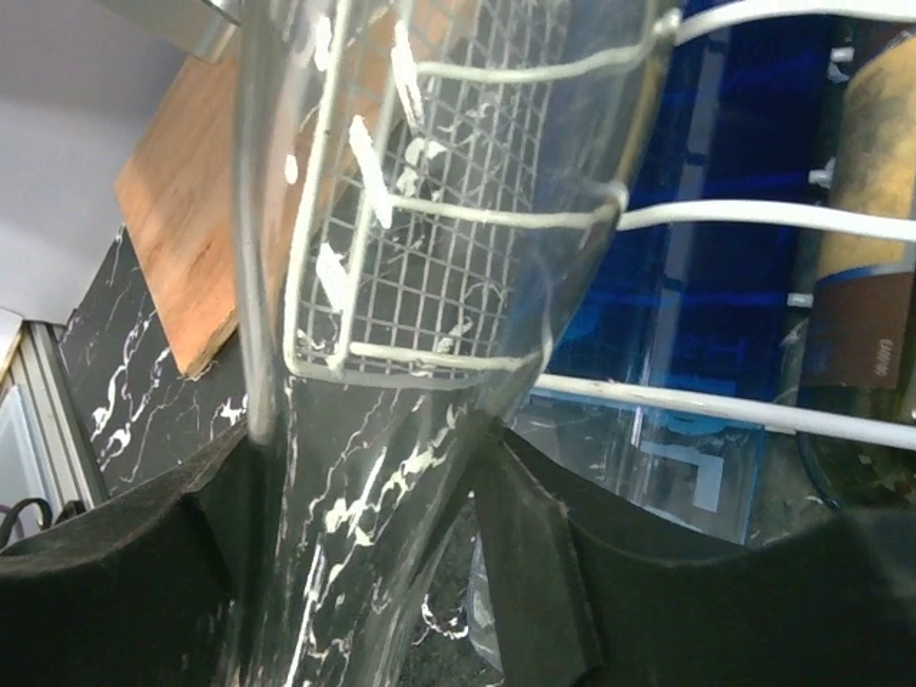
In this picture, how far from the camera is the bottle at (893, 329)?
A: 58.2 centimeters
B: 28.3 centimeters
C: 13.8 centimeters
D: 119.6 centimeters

C: 13.8 centimeters

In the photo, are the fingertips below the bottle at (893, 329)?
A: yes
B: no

A: yes

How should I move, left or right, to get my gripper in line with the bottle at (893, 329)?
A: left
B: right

B: right

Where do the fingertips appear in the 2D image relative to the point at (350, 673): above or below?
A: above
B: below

A: above

